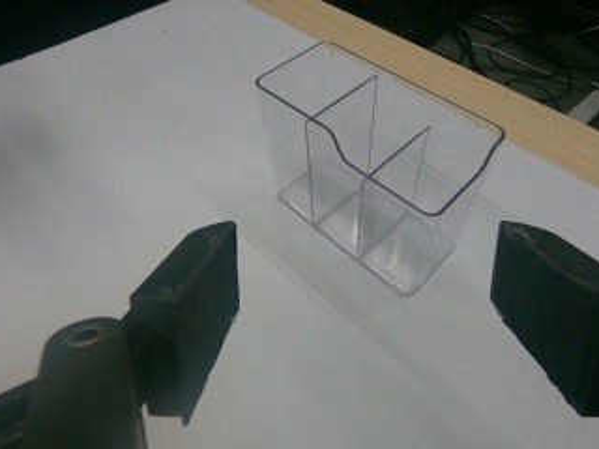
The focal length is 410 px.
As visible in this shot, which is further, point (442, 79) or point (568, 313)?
point (442, 79)

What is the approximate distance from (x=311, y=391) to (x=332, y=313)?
48 millimetres

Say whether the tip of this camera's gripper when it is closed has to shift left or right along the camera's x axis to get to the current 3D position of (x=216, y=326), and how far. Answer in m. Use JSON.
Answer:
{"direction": "left", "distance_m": 0.035}

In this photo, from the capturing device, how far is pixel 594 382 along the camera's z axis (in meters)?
0.07

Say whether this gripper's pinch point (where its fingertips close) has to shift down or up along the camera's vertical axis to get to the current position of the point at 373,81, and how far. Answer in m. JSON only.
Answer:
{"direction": "up", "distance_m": 0.091}

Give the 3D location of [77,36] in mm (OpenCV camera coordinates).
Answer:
(-263, -224, 501)

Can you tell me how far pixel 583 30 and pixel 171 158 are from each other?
5.054 feet

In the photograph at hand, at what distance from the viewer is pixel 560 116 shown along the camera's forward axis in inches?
14.78

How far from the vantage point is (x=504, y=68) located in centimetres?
145.0

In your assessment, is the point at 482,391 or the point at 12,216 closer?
the point at 482,391

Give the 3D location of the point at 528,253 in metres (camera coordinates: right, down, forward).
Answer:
(0.047, 0.006, 0.080)

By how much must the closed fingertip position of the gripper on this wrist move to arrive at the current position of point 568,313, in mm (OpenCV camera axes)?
(31, 10, -42)

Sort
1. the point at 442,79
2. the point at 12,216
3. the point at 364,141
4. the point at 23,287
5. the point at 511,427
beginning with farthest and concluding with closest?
the point at 442,79, the point at 12,216, the point at 23,287, the point at 364,141, the point at 511,427

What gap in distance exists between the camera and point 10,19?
473 millimetres

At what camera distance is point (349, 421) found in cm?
21.5

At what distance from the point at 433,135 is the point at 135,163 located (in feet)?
0.79

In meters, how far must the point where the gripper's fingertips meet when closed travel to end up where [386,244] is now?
0.12

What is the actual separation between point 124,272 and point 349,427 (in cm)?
17.5

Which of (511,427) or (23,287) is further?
(23,287)

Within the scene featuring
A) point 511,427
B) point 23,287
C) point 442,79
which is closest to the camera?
point 511,427

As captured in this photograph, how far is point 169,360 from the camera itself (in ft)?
0.23

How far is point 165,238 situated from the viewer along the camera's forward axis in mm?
296

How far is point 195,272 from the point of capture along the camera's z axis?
0.08m

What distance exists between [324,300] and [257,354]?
52 millimetres

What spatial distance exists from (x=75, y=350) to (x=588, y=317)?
82mm

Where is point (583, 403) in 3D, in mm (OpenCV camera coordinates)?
(50, 32, 68)

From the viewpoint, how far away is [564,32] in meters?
1.45
